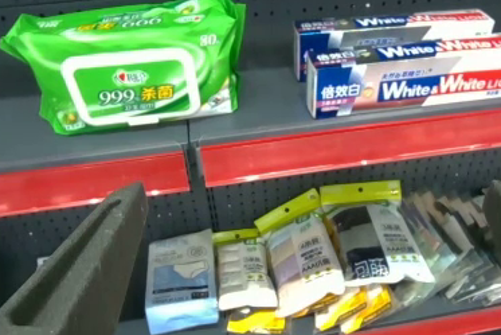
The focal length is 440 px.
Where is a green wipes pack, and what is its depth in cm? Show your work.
Pixel: (133, 63)
Opposite edges: (35, 76), (237, 53)
Span in pixels = √((237 − 35)² + (76 − 53)²) = 203 px
True span ≈ 18.0 cm
Distance from the camera = focal length × true span ÷ span in pixels = 440 × 18.0 ÷ 203 = 39.0 cm
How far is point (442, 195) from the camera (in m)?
0.87
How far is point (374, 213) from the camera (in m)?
0.76
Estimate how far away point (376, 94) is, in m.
0.43
